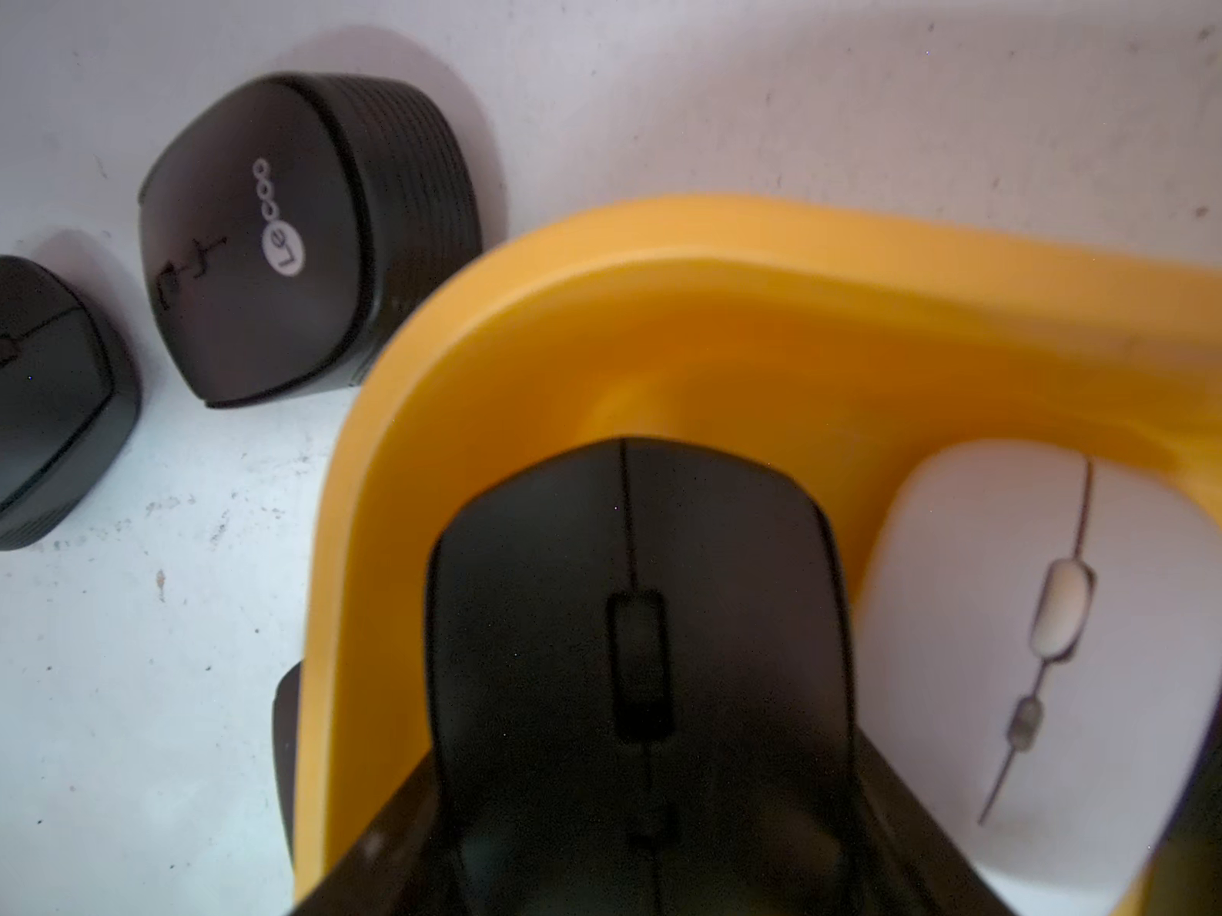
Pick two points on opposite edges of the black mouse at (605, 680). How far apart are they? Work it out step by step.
Real span ~ 5.8 cm
Endpoints: (428, 682), (850, 678)
Span in pixels = sqrt((850 - 428)**2 + (682 - 678)**2) = 422 px
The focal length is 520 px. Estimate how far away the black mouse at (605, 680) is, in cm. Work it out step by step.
Distance from the camera = focal length * real span / span in pixels = 520 * 5.8 / 422 = 7.1 cm
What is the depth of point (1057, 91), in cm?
9.6
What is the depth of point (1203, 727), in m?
0.083
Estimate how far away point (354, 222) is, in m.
0.107
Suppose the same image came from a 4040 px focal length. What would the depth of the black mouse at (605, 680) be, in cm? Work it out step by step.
Distance from the camera = focal length * real span / span in pixels = 4040 * 5.8 / 422 = 55.5 cm
